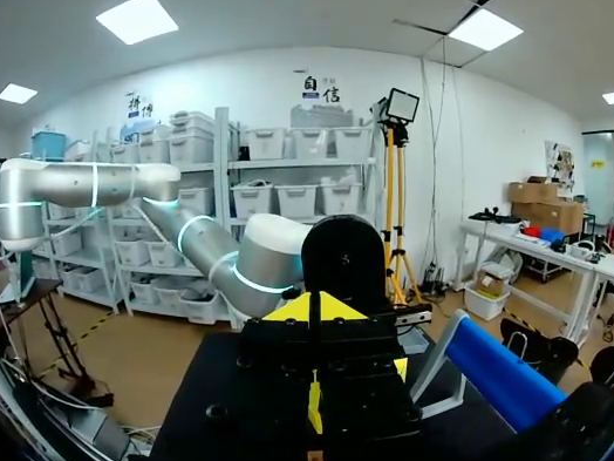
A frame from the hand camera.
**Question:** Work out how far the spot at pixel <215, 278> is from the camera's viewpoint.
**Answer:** About 38.8 cm.

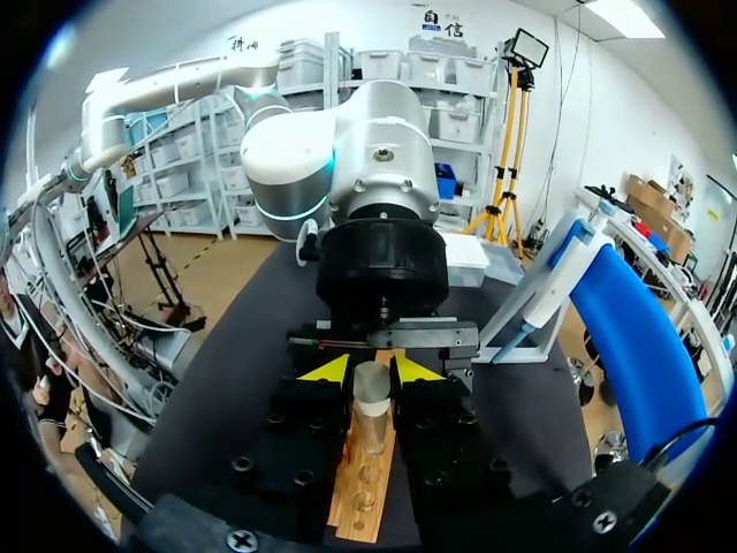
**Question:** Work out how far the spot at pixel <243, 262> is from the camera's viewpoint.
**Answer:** About 192.5 cm.

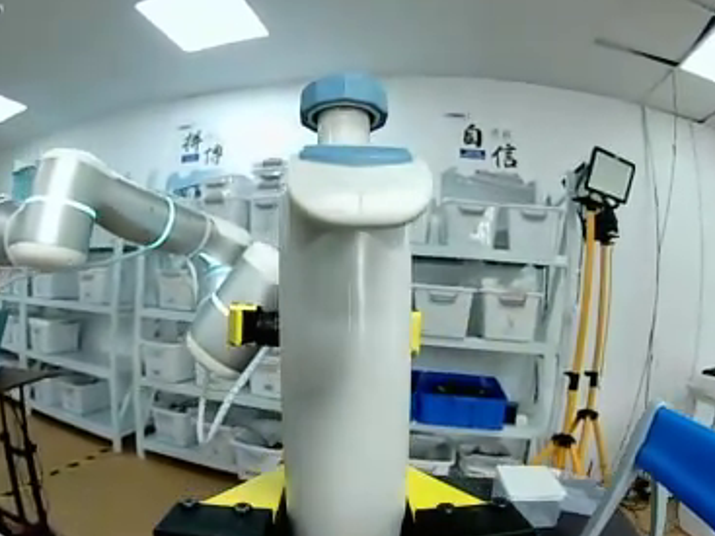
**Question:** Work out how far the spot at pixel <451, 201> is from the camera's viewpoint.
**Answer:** About 194.1 cm.

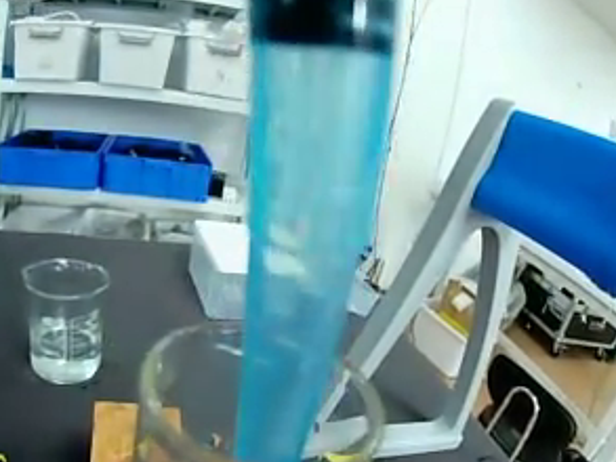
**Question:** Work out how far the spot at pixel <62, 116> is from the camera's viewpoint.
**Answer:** About 189.1 cm.

